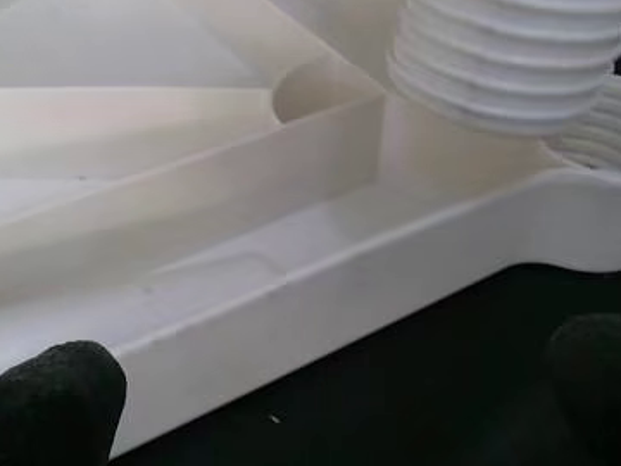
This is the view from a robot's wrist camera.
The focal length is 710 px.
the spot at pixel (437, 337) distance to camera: 7.3 inches
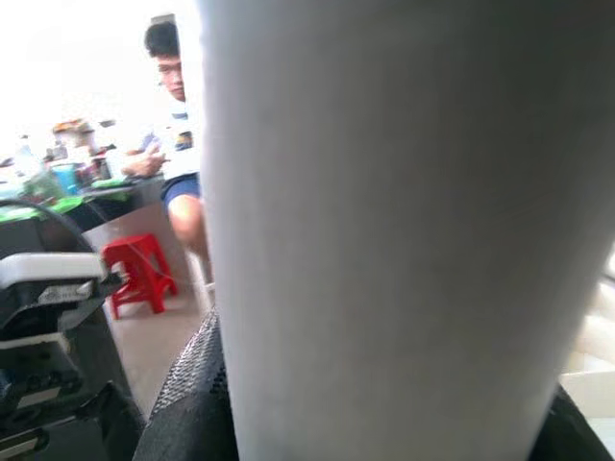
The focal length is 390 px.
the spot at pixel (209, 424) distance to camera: 2.4 inches
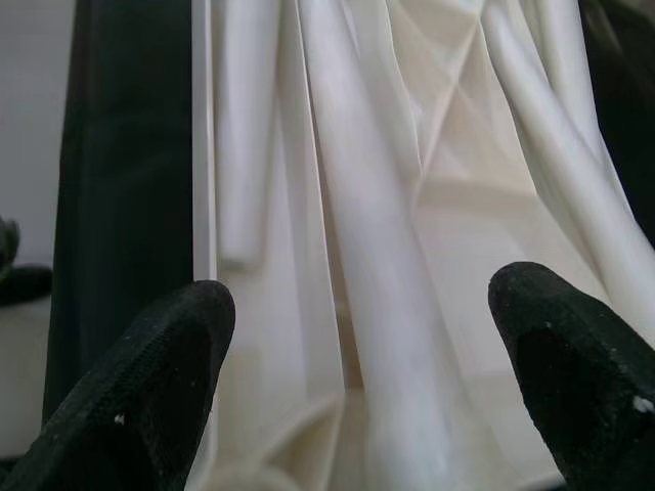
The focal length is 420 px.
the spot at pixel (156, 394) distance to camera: 2.6 inches
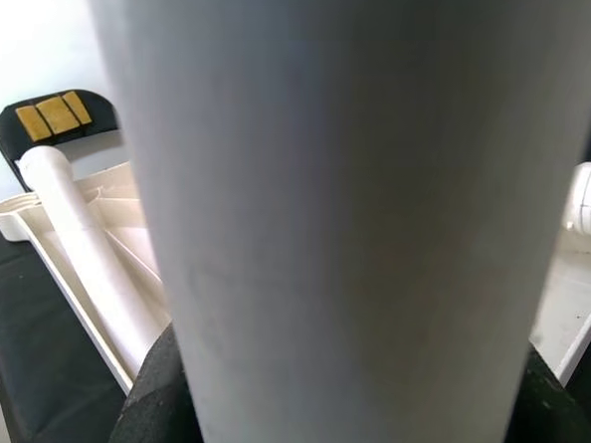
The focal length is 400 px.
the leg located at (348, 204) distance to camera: 1.9 inches
